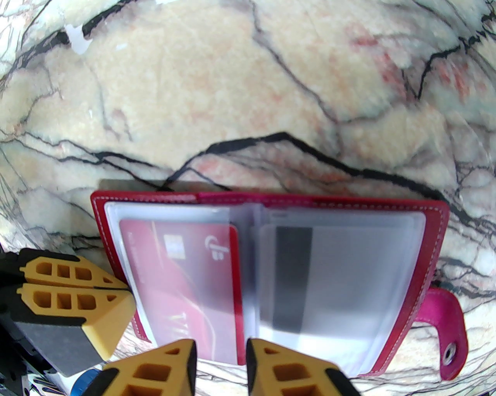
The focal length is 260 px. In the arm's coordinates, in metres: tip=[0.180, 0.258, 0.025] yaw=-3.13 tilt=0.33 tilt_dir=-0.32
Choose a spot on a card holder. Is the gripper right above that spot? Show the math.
Card holder: at (329, 278)
Going straight down, the gripper lands at: (240, 303)
Gap right in the image ≈ 0.033 m
Gap up in the image ≈ 0.020 m
Image right, in the arm's axes = (cos(yaw), sin(yaw)) = (cos(-3.13), sin(-3.13)) = (-1.000, -0.012)
Image up, in the arm's axes = (-sin(yaw), cos(yaw)) = (0.012, -1.000)
Move = gap right × image right + gap up × image up = 0.033 × (-1.000, -0.012) + 0.020 × (0.012, -1.000) = (-0.033, -0.020) m
New position = tip + move = (0.180, 0.258) + (-0.033, -0.020) = (0.147, 0.238) m
Distance to move = √((-0.033)² + (-0.020)²) = 0.039 m
Lined up (within 0.02 m)? 0.039 ≥ 0.02, so no
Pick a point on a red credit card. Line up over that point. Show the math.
Red credit card: at (185, 266)
Going straight down, the gripper lands at: (240, 303)
Gap right in the image ≈ -0.025 m
Gap up in the image ≈ 0.015 m
Image right, in the arm's axes = (cos(yaw), sin(yaw)) = (cos(-3.13), sin(-3.13)) = (-1.000, -0.012)
Image up, in the arm's axes = (-sin(yaw), cos(yaw)) = (0.012, -1.000)
Move = gap right × image right + gap up × image up = -0.025 × (-1.000, -0.012) + 0.015 × (0.012, -1.000) = (0.025, -0.015) m
New position = tip + move = (0.180, 0.258) + (0.025, -0.015) = (0.205, 0.243) m
Distance to move = √(0.025² + (-0.015)²) = 0.029 m
Lined up to begin with (within 0.02 m)? 0.029 ≥ 0.02, so no
